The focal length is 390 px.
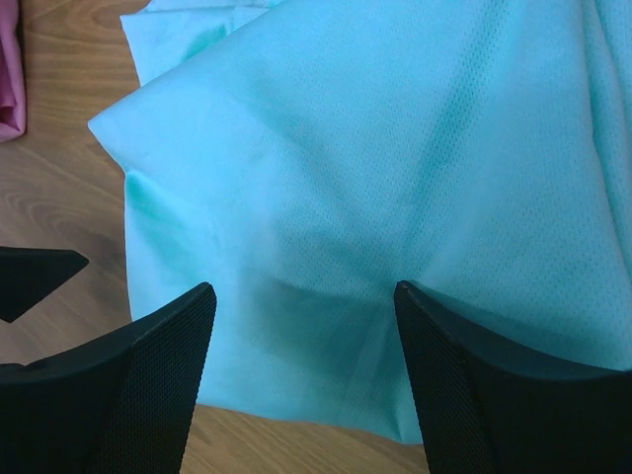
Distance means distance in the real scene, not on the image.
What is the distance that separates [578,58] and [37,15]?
1.368 ft

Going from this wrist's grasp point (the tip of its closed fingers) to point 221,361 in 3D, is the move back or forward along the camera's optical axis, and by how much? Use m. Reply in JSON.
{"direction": "forward", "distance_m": 0.027}

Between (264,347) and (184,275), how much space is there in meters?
0.055

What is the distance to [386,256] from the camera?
140 millimetres

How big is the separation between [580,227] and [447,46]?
67 mm

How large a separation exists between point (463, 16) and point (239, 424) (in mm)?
220

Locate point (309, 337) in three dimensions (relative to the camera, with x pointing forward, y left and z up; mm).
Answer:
(155, 4, -39)

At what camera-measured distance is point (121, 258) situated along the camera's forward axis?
27.9 centimetres

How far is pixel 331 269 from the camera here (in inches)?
5.83

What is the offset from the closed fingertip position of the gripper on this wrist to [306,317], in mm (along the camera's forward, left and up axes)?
(6, -1, -12)

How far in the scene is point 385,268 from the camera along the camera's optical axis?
0.465ft

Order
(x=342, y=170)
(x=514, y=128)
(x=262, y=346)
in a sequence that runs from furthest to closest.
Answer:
1. (x=262, y=346)
2. (x=342, y=170)
3. (x=514, y=128)

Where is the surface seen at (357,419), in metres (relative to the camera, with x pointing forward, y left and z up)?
(0.153, -0.016, -0.071)

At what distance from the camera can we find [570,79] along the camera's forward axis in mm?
107

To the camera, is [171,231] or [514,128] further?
[171,231]

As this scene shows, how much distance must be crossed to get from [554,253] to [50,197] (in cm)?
38.8

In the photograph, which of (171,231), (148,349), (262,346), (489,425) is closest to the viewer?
(489,425)

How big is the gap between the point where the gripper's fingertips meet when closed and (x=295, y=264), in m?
0.011

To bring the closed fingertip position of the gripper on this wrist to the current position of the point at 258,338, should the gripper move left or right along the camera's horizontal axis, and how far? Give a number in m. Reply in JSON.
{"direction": "left", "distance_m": 0.020}

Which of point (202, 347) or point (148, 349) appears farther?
point (202, 347)

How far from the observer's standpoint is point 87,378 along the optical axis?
0.069 meters

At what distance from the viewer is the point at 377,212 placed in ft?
0.454

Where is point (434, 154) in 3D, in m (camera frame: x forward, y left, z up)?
(0.127, -0.038, 0.028)

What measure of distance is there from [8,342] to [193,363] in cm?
44.0

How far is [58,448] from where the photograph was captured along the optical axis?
0.063 metres

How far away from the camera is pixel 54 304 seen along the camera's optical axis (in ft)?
1.155
